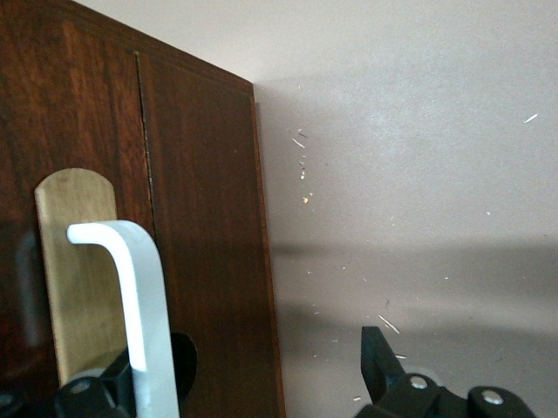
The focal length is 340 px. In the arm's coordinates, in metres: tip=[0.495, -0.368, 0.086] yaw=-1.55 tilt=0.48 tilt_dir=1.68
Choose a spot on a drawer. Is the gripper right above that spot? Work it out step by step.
Drawer: at (97, 174)
Where the gripper would land: (328, 281)
Gap right in the image ≈ -0.047 m
Gap up in the image ≈ 0.082 m
Image right, in the arm's axes = (cos(yaw), sin(yaw)) = (cos(-1.55), sin(-1.55)) = (0.021, -1.000)
Image up, in the arm's axes = (-sin(yaw), cos(yaw)) = (1.000, 0.021)
Move = gap right × image right + gap up × image up = -0.047 × (0.021, -1.000) + 0.082 × (1.000, 0.021) = (0.081, 0.049) m
Goal = tip + move = (0.495, -0.368) + (0.081, 0.049) = (0.576, -0.319) m
Length of the move = √(0.081² + 0.049²) = 0.095 m
Lined up (within 0.02 m)? 0.095 ≥ 0.02, so no
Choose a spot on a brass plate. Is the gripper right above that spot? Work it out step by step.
Brass plate: at (73, 260)
Where the gripper would land: (328, 281)
Gap right in the image ≈ -0.043 m
Gap up in the image ≈ 0.050 m
Image right, in the arm's axes = (cos(yaw), sin(yaw)) = (cos(-1.55), sin(-1.55)) = (0.021, -1.000)
Image up, in the arm's axes = (-sin(yaw), cos(yaw)) = (1.000, 0.021)
Move = gap right × image right + gap up × image up = -0.043 × (0.021, -1.000) + 0.050 × (1.000, 0.021) = (0.049, 0.044) m
Goal = tip + move = (0.495, -0.368) + (0.049, 0.044) = (0.544, -0.324) m
Length of the move = √(0.049² + 0.044²) = 0.066 m
Lined up (within 0.02 m)? 0.066 ≥ 0.02, so no
